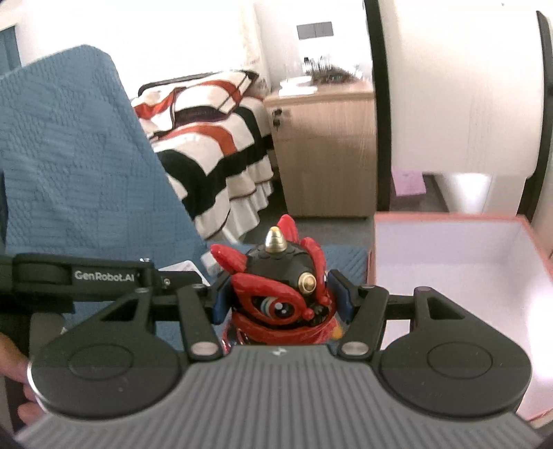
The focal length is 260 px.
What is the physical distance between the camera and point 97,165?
1.124 feet

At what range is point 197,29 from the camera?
1003 millimetres

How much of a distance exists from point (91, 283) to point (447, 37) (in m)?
0.45

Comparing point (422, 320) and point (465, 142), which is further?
point (465, 142)

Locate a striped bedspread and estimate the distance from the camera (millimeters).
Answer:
(214, 145), 749 millimeters

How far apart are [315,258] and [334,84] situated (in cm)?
97.5

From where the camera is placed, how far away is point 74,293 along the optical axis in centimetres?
8.4

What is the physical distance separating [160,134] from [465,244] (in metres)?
0.99

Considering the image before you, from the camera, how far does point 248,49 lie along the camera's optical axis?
3.432 ft

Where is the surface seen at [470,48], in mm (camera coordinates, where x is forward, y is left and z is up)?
(228, -270, 235)

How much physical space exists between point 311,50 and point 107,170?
1.13 metres

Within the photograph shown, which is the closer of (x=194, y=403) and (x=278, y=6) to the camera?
(x=194, y=403)

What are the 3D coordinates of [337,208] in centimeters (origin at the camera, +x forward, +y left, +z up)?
(112.3, -25.4, 2.4)

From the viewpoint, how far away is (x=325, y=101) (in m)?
0.83

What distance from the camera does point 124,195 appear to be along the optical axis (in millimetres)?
395

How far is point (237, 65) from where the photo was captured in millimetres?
1084

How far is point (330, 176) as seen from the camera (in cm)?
102.6

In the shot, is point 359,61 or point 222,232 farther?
point 359,61
